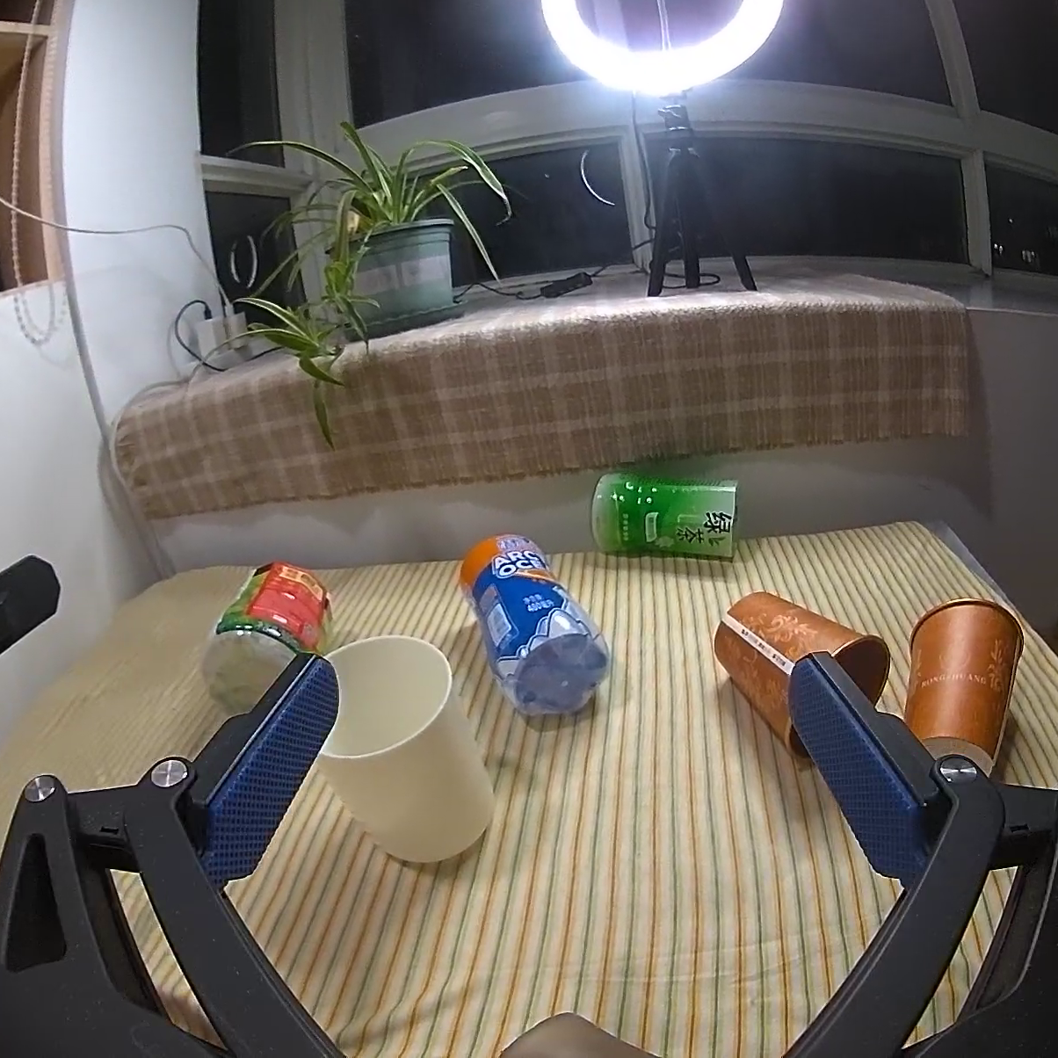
Tell me whether the potted plant at x=376, y=203 needs to go down or up in the image to reach the green bottle at x=640, y=512.
[A] up
[B] down
Answer:
[B]
Which direction, right or left, gets the potted plant at x=376, y=203 over to the striped cloth at x=663, y=881?
[A] left
[B] right
Answer:
[B]
The striped cloth at x=663, y=881 is the target. Does the green bottle at x=640, y=512 need to go farther from the camera or closer to it to reach it? Pick one.
[A] closer
[B] farther
Answer:
[A]
The potted plant at x=376, y=203 is where the green bottle at x=640, y=512 has to end up. Which way does it move, left or right?
[A] left
[B] right
Answer:
[A]
In the picture, does the path from the green bottle at x=640, y=512 to the striped cloth at x=663, y=881 go down or up?
[A] down
[B] up
Answer:
[A]
Does moving the potted plant at x=376, y=203 to where the striped cloth at x=663, y=881 is mean moving it farther from the camera or closer to the camera?
[A] farther
[B] closer
Answer:
[B]
Does the green bottle at x=640, y=512 have a width larger than 41 millimetres?
[A] Yes
[B] No
Answer:
[A]
